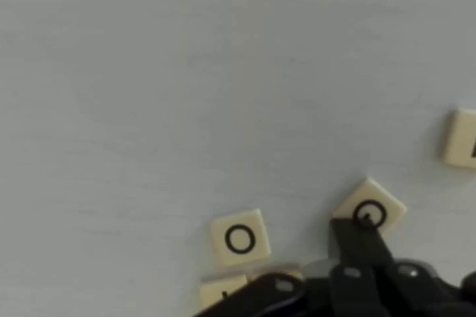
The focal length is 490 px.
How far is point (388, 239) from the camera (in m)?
0.175
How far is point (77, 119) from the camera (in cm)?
16.1
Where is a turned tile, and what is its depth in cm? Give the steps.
Position in the image: (376, 201)
Endpoints: (348, 195), (389, 227)
Span in pixels = sqrt((389 - 348)^2 + (227 - 195)^2) = 52 px
Real span: about 1.9 cm
Distance = focal length * real span / span in pixels = 490 * 1.9 / 52 = 17.9 cm
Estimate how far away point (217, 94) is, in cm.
15.8
